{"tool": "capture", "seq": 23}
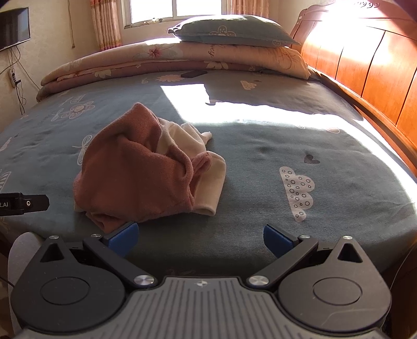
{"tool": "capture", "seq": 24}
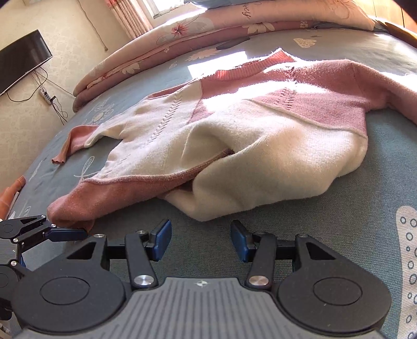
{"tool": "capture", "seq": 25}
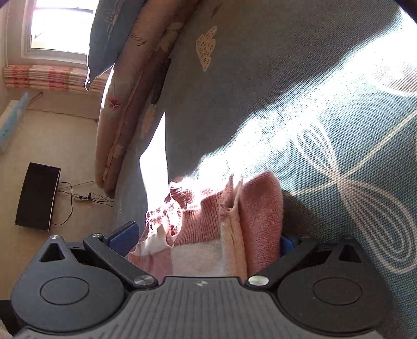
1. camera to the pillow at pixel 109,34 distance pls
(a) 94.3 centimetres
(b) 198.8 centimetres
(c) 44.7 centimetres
c
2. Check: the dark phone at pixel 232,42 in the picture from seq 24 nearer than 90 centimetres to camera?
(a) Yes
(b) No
a
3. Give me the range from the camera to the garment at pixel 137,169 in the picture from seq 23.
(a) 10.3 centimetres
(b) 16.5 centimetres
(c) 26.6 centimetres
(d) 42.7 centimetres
c
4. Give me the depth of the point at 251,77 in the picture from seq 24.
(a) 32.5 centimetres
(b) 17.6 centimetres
a
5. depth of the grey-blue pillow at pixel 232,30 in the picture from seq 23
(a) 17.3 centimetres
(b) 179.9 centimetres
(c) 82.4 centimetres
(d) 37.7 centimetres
c
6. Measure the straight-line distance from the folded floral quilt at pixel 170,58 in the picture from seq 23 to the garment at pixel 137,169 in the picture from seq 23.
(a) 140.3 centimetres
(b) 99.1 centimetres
b
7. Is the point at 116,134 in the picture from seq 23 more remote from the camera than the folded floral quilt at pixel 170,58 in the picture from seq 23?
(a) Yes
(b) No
b
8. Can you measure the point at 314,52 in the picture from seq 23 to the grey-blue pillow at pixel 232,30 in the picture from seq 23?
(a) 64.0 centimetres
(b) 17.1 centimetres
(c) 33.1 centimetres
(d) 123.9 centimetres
a
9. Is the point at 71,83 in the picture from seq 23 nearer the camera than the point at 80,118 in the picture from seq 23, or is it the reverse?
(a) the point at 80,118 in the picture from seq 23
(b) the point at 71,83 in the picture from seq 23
a
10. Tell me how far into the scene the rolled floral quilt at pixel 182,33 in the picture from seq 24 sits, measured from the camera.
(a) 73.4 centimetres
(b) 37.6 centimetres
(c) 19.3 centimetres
a
